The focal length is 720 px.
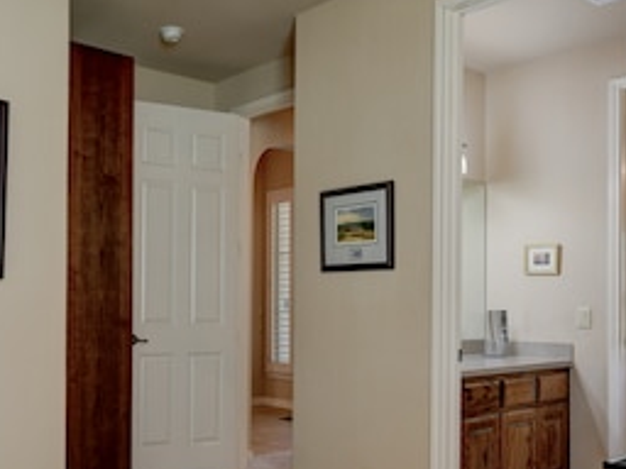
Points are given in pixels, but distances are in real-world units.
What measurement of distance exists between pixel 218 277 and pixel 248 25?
1.54m

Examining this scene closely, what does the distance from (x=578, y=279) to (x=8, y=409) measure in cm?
341

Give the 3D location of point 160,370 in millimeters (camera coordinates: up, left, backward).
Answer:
(-840, 948, -4307)

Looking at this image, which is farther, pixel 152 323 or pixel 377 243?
pixel 152 323

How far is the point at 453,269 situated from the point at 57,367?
1.81 meters

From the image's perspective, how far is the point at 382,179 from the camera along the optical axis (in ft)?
11.4

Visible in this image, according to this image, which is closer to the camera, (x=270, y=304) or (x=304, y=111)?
(x=304, y=111)

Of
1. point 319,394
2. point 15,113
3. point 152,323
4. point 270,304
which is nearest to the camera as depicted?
point 15,113

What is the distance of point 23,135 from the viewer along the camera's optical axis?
306 centimetres

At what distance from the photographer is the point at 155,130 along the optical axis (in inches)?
173

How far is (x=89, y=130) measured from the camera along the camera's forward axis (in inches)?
136

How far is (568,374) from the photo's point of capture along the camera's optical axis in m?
4.61

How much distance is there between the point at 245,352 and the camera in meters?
4.72

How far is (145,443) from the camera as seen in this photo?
419 cm

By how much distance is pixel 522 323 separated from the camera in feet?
16.0

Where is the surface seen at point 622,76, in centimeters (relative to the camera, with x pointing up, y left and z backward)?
(87, -170, -461)

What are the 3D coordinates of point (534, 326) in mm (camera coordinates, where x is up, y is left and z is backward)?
(-598, -1349, -4829)

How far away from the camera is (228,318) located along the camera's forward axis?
4.67 metres

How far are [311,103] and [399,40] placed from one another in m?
0.58

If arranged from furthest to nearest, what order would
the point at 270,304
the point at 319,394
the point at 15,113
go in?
1. the point at 270,304
2. the point at 319,394
3. the point at 15,113

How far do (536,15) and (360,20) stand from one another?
111 centimetres

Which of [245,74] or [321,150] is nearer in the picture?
[321,150]

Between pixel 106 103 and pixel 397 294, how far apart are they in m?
1.69
